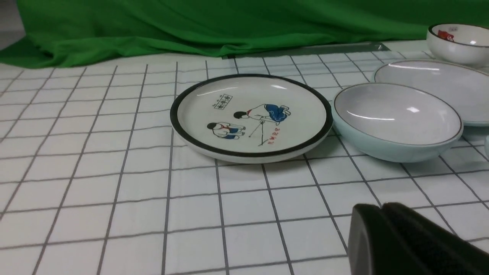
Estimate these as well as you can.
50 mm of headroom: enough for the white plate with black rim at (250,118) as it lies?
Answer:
yes
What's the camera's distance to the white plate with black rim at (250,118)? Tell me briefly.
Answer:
Measured from the camera, the white plate with black rim at (250,118) is 425 mm away.
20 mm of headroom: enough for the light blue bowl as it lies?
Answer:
no
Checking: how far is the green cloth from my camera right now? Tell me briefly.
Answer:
The range from the camera to the green cloth is 561 mm.
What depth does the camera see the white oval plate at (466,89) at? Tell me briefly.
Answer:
The range from the camera to the white oval plate at (466,89) is 484 mm.
